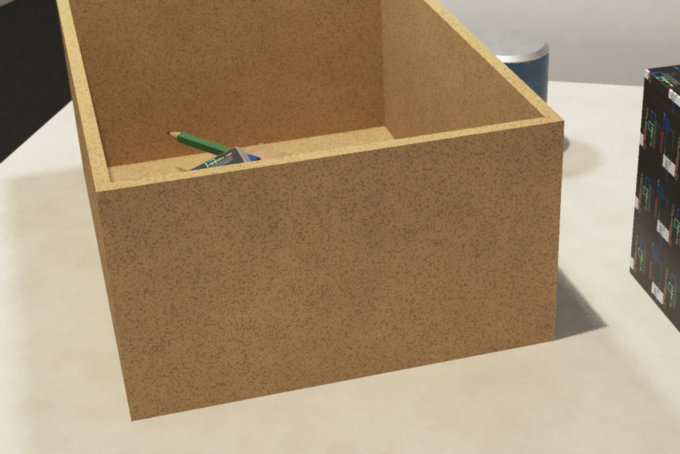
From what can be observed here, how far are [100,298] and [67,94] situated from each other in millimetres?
2518

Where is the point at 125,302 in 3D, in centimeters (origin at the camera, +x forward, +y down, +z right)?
(78.7, 4.7, -13.5)

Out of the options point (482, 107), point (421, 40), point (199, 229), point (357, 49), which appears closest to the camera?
point (199, 229)

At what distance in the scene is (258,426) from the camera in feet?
2.685

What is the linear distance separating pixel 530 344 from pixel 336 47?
0.402 meters

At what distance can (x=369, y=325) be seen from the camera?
2.766ft

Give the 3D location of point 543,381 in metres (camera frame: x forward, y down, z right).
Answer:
(0.848, 0.104, 0.137)

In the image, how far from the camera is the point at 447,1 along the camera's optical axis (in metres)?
1.418

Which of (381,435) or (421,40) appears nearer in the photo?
(381,435)

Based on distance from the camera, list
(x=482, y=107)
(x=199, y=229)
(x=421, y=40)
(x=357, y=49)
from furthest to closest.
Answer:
(x=357, y=49)
(x=421, y=40)
(x=482, y=107)
(x=199, y=229)

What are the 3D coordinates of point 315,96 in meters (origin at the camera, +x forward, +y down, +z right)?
(1.187, -0.124, -0.023)

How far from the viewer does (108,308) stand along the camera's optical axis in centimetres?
95.5

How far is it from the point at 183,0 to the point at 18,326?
34.1 centimetres

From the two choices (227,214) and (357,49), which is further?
(357,49)

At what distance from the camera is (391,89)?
1175 mm

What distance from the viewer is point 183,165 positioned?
1.162 meters

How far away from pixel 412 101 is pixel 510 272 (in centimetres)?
29.9

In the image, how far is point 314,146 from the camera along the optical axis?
3.892 feet

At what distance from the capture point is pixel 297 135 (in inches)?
47.26

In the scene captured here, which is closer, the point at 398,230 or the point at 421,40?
the point at 398,230

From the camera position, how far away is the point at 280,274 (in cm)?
80.7

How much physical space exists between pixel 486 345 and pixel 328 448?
148 mm

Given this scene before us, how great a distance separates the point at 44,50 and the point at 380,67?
2.693 meters
